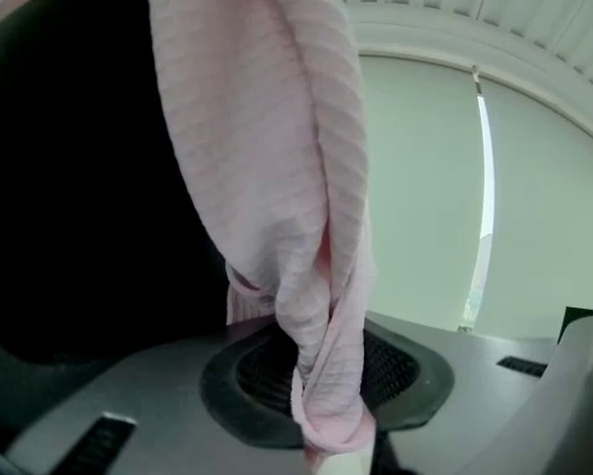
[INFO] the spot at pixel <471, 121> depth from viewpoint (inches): 26.1
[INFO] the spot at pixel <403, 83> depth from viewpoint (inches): 32.3
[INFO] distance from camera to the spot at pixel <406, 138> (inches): 31.8
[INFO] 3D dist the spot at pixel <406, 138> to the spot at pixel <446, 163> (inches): 10.4
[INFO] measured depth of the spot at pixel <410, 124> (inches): 31.6
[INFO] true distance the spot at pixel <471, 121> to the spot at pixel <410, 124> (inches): 16.7
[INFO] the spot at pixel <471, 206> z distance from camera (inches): 26.5
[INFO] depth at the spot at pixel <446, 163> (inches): 28.7
